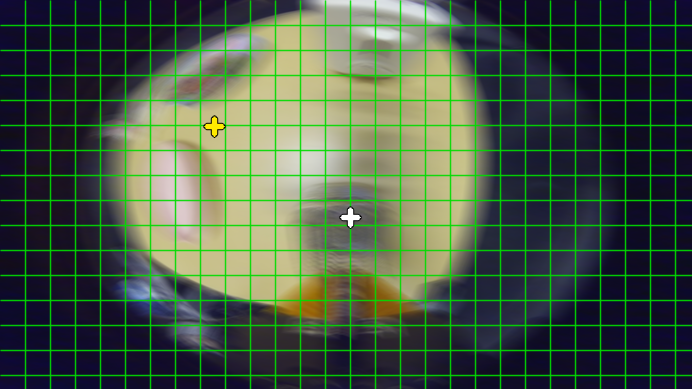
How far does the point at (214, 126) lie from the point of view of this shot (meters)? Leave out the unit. 0.194
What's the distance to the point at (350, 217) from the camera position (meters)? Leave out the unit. 0.231
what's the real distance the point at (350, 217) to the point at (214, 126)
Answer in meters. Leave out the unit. 0.282
